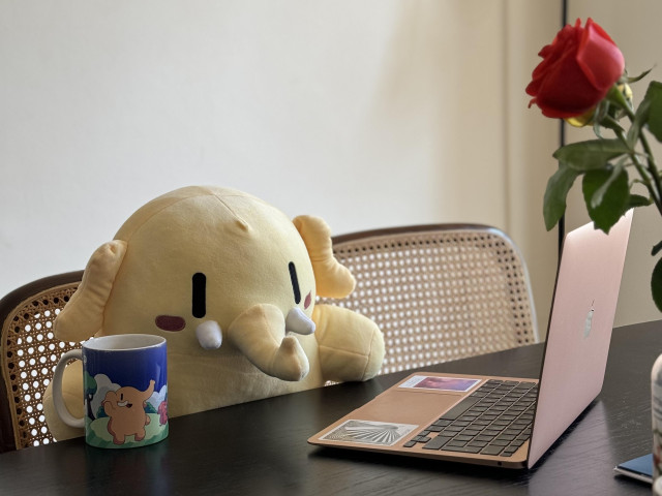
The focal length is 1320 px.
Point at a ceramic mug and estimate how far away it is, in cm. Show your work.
Location: (119, 390)
Endpoints: (119, 446), (120, 334)
Span in pixels = sqrt((120 - 119)^2 + (446 - 334)^2) = 112 px
Real span ≈ 10.2 cm
Depth = focal length * real span / span in pixels = 1320 * 10.2 / 112 = 120.2 cm
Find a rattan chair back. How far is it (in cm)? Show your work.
Location: (439, 290)
Endpoints: (335, 255), (534, 311)
Span in pixels = sqrt((534 - 335)^2 + (311 - 255)^2) = 207 px
Real span ≈ 27.8 cm
Depth = focal length * real span / span in pixels = 1320 * 27.8 / 207 = 177.3 cm
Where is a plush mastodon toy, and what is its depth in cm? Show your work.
Location: (221, 301)
Endpoints: (76, 295), (380, 332)
Span in pixels = sqrt((380 - 76)^2 + (332 - 295)^2) = 306 px
Real span ≈ 31.1 cm
Depth = focal length * real span / span in pixels = 1320 * 31.1 / 306 = 134.2 cm
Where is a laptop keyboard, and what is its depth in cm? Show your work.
Location: (484, 421)
Endpoints: (404, 446), (535, 401)
Span in pixels = sqrt((535 - 404)^2 + (446 - 401)^2) = 139 px
Real span ≈ 12.8 cm
Depth = focal length * real span / span in pixels = 1320 * 12.8 / 139 = 121.6 cm
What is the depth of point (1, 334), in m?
1.443
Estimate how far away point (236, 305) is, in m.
1.326
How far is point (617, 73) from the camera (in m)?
0.891
